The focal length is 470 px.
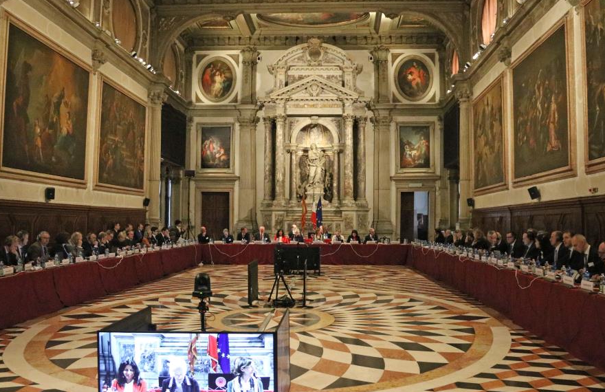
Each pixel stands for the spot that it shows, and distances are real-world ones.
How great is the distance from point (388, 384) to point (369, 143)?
59.0ft

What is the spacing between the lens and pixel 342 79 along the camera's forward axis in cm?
2165

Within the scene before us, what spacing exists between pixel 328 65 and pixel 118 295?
15.4m

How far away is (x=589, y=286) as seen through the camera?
207 inches

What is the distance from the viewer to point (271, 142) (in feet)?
71.4

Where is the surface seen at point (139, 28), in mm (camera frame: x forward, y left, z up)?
(16303, 5621, 5785)

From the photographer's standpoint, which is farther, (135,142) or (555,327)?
(135,142)

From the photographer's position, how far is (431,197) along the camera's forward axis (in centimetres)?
2159

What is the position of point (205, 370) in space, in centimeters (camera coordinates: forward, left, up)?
(222, 46, -83)

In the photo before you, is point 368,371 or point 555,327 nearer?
point 368,371

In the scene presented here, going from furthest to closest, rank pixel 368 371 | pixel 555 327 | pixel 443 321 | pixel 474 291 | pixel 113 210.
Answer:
1. pixel 113 210
2. pixel 474 291
3. pixel 443 321
4. pixel 555 327
5. pixel 368 371

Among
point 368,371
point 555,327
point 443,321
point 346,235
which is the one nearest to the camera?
point 368,371

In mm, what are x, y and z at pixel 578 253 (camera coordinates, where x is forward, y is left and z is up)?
(7224, -4255, -886)

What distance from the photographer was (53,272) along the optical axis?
25.1 feet

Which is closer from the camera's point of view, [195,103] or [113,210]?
[113,210]

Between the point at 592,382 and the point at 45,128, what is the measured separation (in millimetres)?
11131

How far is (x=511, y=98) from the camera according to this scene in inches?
488

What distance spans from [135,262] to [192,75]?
44.0 feet

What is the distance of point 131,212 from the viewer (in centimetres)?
1527

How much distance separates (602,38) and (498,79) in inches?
214

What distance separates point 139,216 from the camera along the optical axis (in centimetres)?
1596

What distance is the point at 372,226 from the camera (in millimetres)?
21470

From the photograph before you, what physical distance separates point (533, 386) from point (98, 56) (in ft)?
41.7
